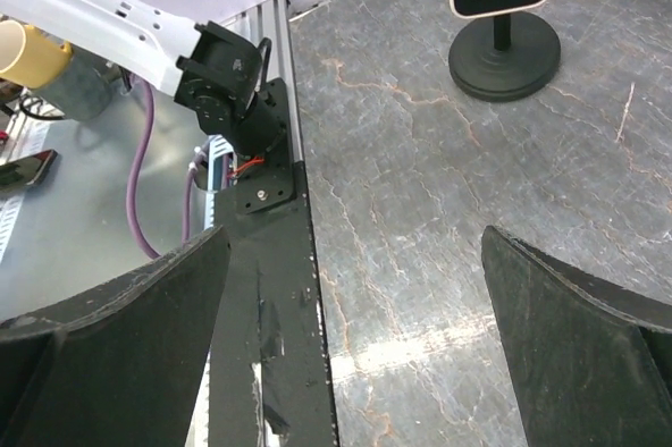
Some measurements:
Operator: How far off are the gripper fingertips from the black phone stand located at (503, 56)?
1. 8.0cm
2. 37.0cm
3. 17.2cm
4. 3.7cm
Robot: 2. 37.0cm
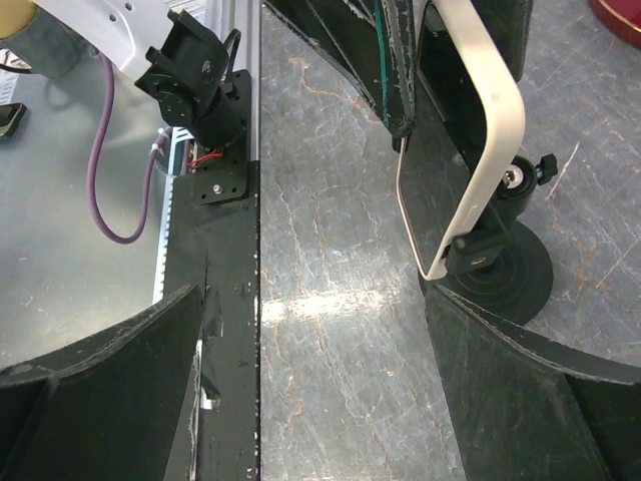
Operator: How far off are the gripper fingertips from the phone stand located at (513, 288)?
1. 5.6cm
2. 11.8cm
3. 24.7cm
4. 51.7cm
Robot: 3. 24.7cm
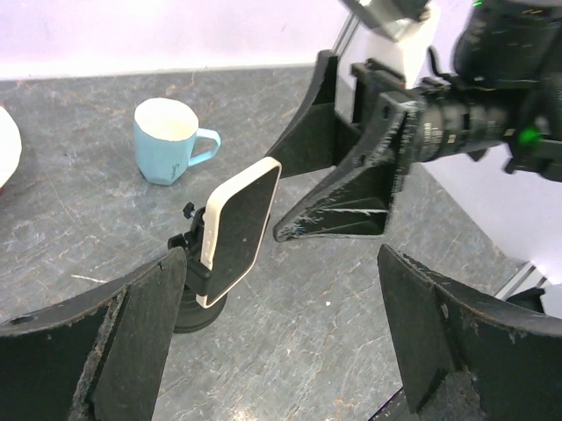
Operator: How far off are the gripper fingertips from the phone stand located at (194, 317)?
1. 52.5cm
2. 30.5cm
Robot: 2. 30.5cm
